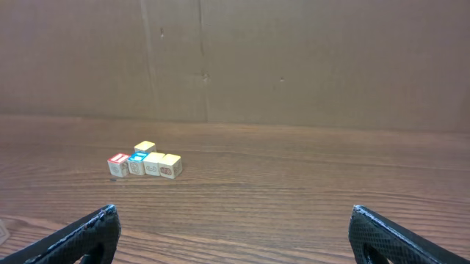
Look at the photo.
The Euclidean distance from the gripper fingertips to the white ice-cream block at 118,161 is 0.389m.
For alignment with the pale cube at 145,147, the direction of travel is left.
From where the picture was taken, the pale cube at 145,147 is about 0.473m away.
